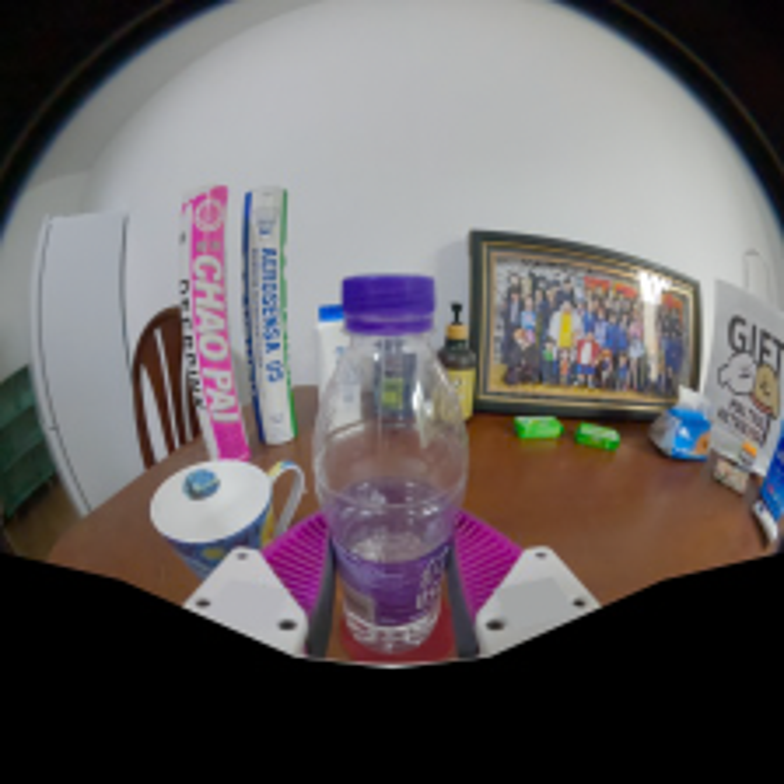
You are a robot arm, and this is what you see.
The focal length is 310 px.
If a lamp at the camera lit two equally pale objects, which would get more light, the purple cap at <372, 302> or the framed group photograph? The purple cap
Suppose a coordinate system puts the framed group photograph at a higher x than the purple cap at <372, 302>. Toward which image side, left or right, does x increase? Right
Does `assert z(the purple cap at <372, 302>) >= z(the framed group photograph)` pass, with z the distance along the camera's optical axis? No
From the camera's view, does putting your hand on the left side of the framed group photograph and pushing move the framed group photograph toward the purple cap at <372, 302>? No
